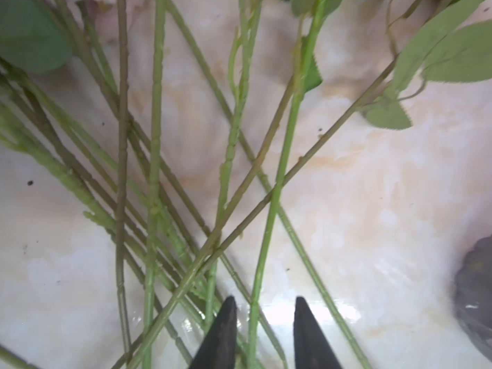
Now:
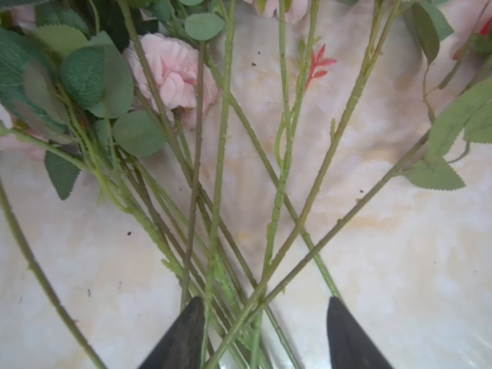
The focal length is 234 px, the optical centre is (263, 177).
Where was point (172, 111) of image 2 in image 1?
[78, 4]
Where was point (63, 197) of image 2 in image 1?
out of view
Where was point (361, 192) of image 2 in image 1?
[320, 130]
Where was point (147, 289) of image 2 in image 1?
[67, 250]
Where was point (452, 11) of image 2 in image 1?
out of view
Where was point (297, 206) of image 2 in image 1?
[254, 145]
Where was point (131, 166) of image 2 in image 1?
[19, 85]
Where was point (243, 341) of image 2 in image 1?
[196, 292]
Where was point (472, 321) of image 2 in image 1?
[405, 246]
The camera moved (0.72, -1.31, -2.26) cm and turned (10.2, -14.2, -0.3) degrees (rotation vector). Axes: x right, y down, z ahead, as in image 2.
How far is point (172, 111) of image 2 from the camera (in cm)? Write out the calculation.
In image 1: (78, 4)
Lens distortion: small, but non-square pixels can throw off triangulation
Depth ~ 18.2 cm
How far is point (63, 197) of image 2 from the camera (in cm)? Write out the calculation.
In image 1: out of view, so can't triangulate
Depth ~ 18.0 cm
